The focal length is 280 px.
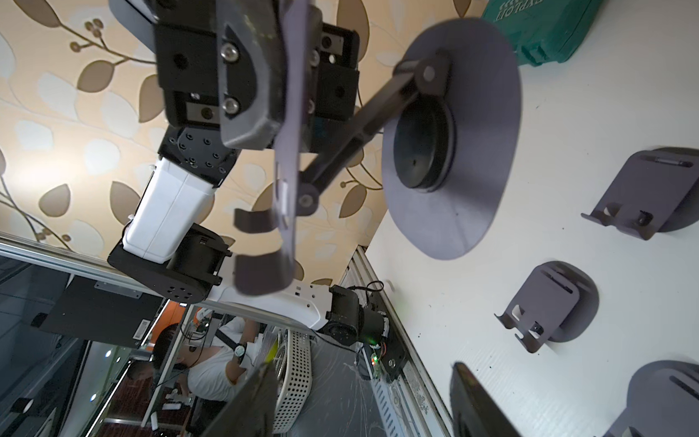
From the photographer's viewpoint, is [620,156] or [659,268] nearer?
[659,268]

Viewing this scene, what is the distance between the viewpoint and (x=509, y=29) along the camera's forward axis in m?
0.493

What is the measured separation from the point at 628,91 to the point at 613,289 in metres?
0.224

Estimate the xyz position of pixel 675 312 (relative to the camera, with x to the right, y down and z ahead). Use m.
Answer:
(0.278, 0.075, 0.225)

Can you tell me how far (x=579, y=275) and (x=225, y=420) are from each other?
1.207ft

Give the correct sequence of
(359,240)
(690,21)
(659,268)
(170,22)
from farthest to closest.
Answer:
(359,240) → (690,21) → (659,268) → (170,22)

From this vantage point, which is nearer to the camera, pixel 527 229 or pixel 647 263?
pixel 647 263

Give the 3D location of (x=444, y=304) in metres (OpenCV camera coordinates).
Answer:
(0.165, 0.138, 0.471)

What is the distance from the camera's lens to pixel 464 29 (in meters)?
0.090

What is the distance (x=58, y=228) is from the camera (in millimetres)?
723

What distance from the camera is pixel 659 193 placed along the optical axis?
9.82 inches

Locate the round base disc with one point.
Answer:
[470,159]

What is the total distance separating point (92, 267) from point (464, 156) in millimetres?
958

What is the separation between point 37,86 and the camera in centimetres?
62.5

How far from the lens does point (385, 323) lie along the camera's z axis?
1.888 feet

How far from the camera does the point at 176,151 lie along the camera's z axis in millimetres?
261

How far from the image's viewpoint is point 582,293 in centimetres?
29.1

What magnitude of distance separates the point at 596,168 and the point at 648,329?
0.572 ft
